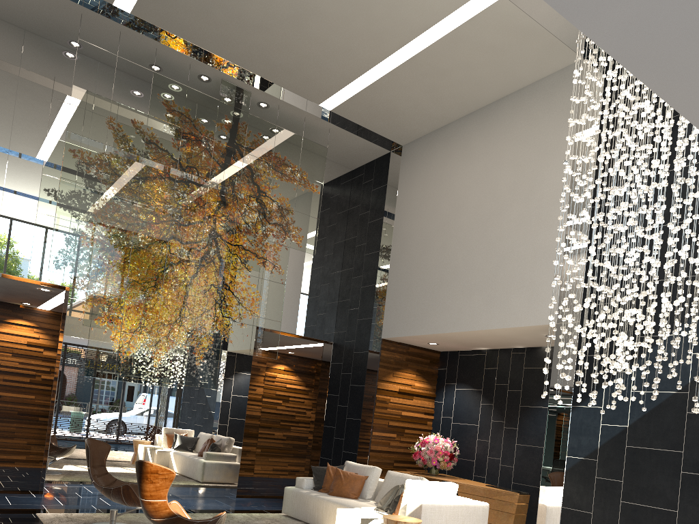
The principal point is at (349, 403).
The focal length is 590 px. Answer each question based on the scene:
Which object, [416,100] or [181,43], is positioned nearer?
[181,43]

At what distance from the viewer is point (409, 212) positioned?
9158mm

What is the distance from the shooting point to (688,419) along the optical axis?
5.49 meters

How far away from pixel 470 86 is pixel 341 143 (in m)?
2.60

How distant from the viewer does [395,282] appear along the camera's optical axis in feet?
30.3

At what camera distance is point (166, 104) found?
770 centimetres

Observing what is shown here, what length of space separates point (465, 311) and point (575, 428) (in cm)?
233

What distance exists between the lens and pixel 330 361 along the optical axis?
1048 cm

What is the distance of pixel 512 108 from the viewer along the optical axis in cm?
767

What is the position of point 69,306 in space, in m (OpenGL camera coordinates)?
(-3.78, 1.31, -7.95)

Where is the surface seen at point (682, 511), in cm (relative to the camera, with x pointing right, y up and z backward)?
(308, -100, -544)

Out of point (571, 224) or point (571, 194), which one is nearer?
point (571, 194)

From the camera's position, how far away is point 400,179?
9.43 m

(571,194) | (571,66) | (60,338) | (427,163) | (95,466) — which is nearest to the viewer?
(571,194)

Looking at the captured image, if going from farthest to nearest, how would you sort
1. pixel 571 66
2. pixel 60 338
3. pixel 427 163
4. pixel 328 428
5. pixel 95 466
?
pixel 328 428 > pixel 427 163 > pixel 60 338 > pixel 571 66 > pixel 95 466

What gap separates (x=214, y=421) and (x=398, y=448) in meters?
2.99

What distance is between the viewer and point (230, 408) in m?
9.37

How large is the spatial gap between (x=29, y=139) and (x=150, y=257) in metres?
2.17

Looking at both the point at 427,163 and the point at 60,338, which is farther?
the point at 427,163

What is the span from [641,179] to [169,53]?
6159 millimetres

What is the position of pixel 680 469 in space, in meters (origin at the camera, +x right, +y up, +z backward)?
(3.09, -0.62, -5.50)

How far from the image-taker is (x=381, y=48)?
7.11 m

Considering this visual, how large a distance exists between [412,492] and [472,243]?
12.2 ft
